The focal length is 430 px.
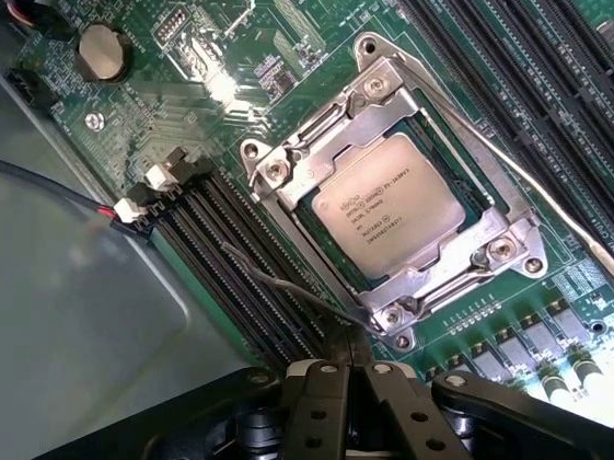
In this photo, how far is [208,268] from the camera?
181 millimetres

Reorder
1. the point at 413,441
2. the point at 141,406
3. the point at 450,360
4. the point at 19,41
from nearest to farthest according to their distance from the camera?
the point at 413,441
the point at 141,406
the point at 450,360
the point at 19,41

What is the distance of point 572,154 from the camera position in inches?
5.39

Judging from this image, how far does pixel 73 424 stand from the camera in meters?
0.122

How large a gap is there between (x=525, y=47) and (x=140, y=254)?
162 millimetres

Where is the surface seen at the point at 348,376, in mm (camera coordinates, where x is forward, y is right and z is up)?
(112, 11, -38)

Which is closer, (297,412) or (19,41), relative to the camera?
(297,412)

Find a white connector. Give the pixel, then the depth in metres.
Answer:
[136,210], 0.166 metres

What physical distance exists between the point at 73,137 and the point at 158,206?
0.186 feet

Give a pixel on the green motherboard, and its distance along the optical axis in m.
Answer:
(508, 58), 0.133 m

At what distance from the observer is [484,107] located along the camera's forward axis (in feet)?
0.453

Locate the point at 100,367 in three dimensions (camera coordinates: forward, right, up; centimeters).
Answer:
(13.9, -6.7, -4.4)

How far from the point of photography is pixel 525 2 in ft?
0.422

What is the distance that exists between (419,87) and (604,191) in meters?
0.068

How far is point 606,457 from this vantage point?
2.89 inches

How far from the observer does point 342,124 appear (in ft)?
0.489

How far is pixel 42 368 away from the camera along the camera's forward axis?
12.4 centimetres

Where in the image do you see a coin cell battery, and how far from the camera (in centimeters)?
(105, 52), 16.5 centimeters

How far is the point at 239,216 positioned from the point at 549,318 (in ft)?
0.399

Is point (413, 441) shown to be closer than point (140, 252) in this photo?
Yes

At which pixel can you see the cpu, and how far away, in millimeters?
[391,215], 151 millimeters
